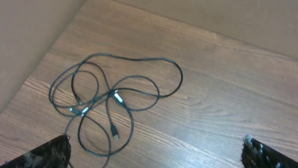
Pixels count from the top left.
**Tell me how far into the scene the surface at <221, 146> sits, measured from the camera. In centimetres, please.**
45.9 cm

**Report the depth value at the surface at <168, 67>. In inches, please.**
21.9 in

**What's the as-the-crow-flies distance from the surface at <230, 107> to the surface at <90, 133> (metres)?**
0.397 m

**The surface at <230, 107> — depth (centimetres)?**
49.9 cm

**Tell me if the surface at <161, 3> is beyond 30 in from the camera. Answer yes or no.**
no

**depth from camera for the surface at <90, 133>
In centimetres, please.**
48.8 cm

